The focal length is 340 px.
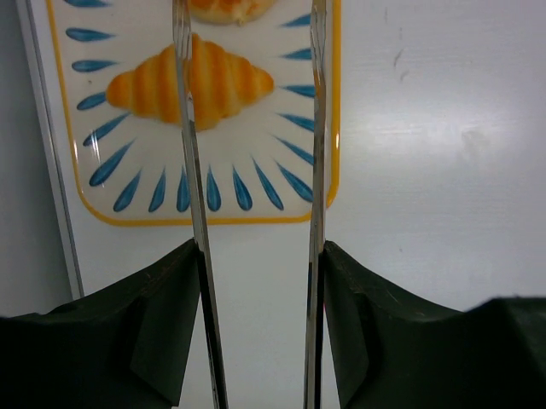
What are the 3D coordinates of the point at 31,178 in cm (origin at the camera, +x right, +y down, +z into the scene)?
(-25.8, -2.8, 35.0)

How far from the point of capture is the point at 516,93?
0.32 metres

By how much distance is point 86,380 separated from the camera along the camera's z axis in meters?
0.06

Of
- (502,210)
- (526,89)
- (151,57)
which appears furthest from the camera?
(502,210)

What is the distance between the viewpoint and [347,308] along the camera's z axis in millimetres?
92

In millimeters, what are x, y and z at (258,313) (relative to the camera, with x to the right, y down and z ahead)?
(-20, 124, 379)

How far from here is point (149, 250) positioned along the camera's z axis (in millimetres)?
364

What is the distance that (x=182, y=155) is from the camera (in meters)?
0.34

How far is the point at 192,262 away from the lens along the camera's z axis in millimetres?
129

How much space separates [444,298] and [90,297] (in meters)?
0.38

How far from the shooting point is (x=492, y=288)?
1.201 feet

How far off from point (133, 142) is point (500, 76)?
365 mm

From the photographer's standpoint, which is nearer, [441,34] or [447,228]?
[441,34]

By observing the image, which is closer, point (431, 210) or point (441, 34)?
point (441, 34)

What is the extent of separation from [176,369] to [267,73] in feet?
0.86

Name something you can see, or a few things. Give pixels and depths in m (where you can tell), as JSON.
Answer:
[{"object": "tray", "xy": [128, 192], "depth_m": 0.348}, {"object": "knotted bun", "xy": [230, 7]}, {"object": "croissant", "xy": [226, 81], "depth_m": 0.284}]

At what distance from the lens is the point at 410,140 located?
33.2 cm

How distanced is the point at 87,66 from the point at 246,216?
214mm
